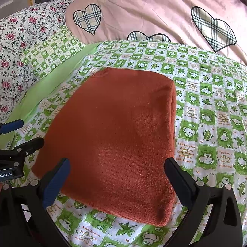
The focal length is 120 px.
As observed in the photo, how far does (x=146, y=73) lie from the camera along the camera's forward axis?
25.0 centimetres

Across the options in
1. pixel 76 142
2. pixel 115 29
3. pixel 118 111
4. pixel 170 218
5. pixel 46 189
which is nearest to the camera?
pixel 46 189

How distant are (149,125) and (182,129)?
0.255ft

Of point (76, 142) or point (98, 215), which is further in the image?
point (76, 142)

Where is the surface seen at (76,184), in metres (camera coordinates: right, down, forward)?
(-0.064, 0.084, 0.136)

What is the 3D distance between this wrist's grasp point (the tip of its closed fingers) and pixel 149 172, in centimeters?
4.3

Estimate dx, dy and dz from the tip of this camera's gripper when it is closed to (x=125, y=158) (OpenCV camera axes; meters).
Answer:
(0.009, 0.006, 0.018)

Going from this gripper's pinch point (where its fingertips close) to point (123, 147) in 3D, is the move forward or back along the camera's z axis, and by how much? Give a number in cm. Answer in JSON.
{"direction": "forward", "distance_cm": 2.7}

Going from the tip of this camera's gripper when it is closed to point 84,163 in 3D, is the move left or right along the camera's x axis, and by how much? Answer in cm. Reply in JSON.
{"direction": "left", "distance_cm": 4.9}

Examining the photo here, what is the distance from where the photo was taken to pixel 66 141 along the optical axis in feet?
0.572

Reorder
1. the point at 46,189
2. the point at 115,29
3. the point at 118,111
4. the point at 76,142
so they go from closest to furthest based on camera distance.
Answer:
the point at 46,189 < the point at 76,142 < the point at 118,111 < the point at 115,29

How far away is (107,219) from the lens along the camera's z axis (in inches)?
4.87

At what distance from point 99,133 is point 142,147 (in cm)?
6.7

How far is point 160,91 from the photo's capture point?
0.674 feet

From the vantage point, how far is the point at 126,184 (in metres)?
0.130

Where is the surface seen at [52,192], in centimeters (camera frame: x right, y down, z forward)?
(-5.1, 5.1, 6.2)

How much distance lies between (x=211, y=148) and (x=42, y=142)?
0.278 meters

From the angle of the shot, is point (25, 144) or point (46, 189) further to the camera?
point (25, 144)

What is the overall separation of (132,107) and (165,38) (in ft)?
1.319

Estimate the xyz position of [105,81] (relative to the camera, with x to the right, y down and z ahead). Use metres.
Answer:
(-0.044, -0.104, 0.276)

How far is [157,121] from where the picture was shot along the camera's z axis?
170 millimetres

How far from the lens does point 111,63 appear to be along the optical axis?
14.76 inches

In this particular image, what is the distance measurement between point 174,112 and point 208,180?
0.405 feet

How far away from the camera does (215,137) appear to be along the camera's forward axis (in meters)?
0.170

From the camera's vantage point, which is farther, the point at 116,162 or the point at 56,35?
the point at 56,35

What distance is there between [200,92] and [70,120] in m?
0.308

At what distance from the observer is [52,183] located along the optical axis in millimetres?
66
